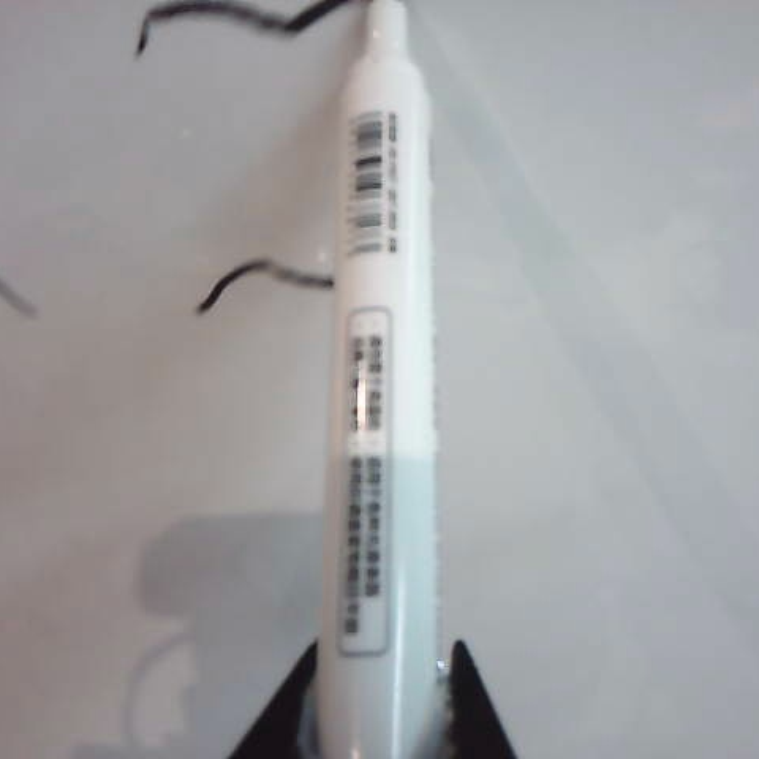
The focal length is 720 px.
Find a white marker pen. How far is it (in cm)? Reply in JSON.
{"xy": [380, 704], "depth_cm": 8.0}
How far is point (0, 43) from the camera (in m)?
0.15
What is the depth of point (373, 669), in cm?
8.1
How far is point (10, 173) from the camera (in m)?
0.16
